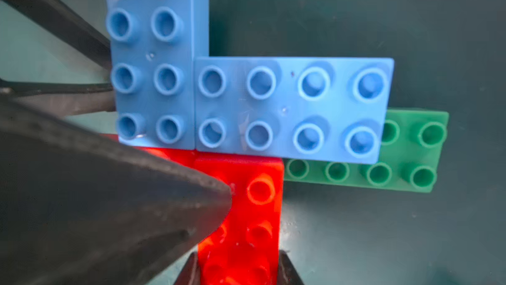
> Reading across the image the way English is read, which one comes earlier, the top blue brick seen at x=282, y=107 or the green brick seen at x=415, y=129?
The top blue brick
> After mirroring the image left-to-right, would the top blue brick seen at x=282, y=107 sit to the left or right of the green brick seen at x=415, y=129?
Right
